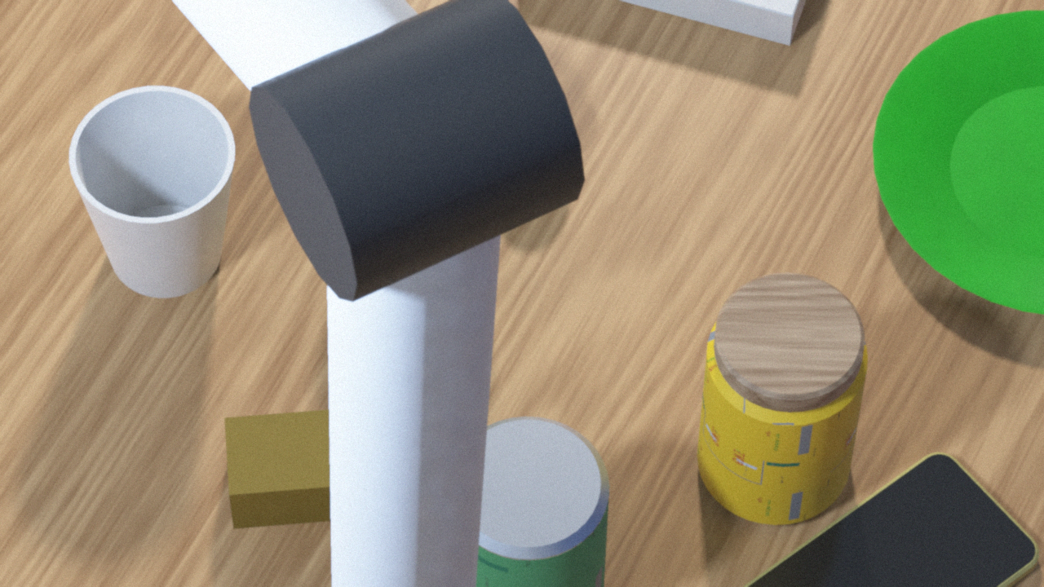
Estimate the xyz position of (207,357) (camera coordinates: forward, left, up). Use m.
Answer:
(1.820, 0.156, -0.032)

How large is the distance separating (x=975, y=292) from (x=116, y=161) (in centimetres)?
43.3

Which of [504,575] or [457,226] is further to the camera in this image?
[504,575]

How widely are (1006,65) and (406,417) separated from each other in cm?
89.5

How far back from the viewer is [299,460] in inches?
68.93

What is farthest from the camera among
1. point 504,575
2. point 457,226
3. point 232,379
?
point 232,379

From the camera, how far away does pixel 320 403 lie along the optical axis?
1807mm

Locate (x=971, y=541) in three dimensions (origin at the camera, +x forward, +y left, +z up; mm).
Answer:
(1759, -216, -119)

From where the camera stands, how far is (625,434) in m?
1.80

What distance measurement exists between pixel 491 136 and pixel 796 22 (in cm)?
98.7

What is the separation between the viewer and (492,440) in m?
1.67

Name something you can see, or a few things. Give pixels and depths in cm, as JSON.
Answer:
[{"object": "cup", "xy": [156, 177], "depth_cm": 184.7}, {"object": "can", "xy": [541, 507], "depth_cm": 165.2}]

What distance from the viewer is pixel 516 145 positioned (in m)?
0.96

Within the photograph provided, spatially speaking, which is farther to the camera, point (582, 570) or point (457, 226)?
point (582, 570)

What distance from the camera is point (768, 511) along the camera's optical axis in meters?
1.75

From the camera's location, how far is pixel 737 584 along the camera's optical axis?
1.75 metres

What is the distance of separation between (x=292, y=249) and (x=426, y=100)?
2.985 ft

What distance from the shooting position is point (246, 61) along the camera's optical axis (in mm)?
1008
